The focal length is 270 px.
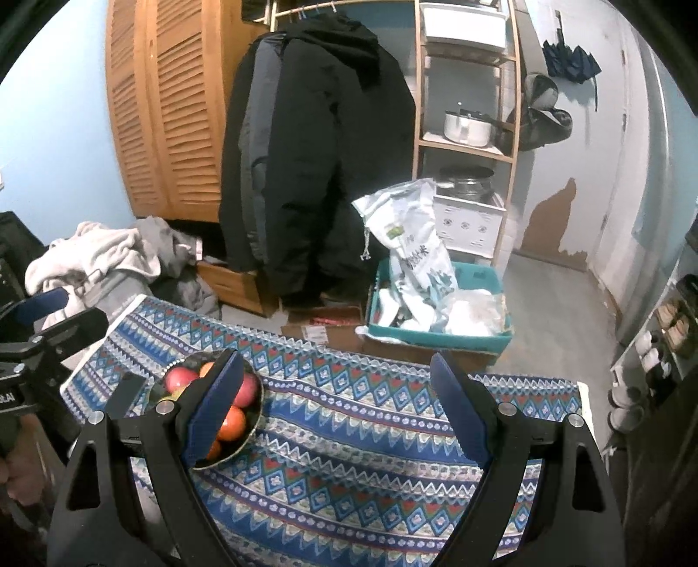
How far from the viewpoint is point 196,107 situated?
0.608m

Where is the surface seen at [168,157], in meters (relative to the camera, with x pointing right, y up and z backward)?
(-0.615, 0.452, -0.760)

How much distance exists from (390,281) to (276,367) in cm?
38.1

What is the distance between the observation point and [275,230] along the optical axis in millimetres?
628

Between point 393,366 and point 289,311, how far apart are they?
0.595 m

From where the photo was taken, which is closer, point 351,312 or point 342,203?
point 342,203

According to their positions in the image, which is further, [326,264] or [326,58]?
[326,264]

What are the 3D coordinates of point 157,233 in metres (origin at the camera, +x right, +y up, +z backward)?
(-0.664, 0.178, -0.821)

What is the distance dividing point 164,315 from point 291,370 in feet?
1.241

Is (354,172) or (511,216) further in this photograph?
(511,216)

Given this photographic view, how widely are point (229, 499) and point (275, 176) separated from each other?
635mm

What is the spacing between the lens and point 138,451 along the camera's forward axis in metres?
0.054

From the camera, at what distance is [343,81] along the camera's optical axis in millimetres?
511

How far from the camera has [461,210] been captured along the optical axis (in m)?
0.681

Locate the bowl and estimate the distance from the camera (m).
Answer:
(255, 430), 0.368 m

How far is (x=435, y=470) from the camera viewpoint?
12.80 inches

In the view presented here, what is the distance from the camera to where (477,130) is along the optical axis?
0.594 meters

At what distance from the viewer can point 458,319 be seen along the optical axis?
58.9 cm
